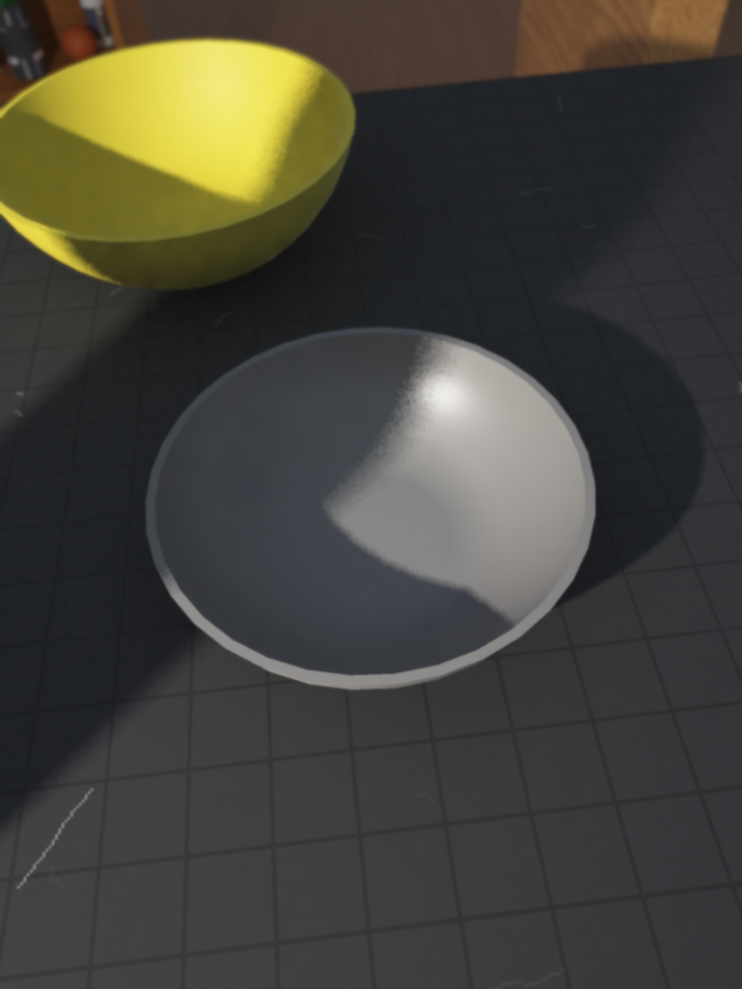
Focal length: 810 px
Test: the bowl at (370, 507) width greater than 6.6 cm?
yep
